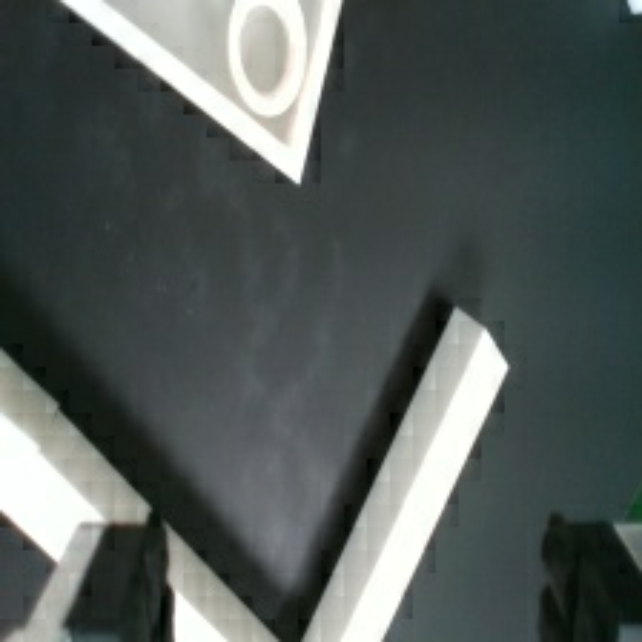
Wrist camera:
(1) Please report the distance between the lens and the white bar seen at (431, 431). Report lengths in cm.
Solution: Its depth is about 24.0 cm.
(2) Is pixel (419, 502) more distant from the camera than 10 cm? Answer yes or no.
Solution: yes
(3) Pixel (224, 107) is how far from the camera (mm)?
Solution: Depth: 185 mm.
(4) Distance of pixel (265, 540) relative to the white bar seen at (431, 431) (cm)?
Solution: Estimated: 9.6 cm.
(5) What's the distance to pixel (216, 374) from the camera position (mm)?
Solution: The camera is 231 mm from pixel (216, 374).
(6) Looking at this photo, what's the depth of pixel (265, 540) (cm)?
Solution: Estimated at 24.9 cm.
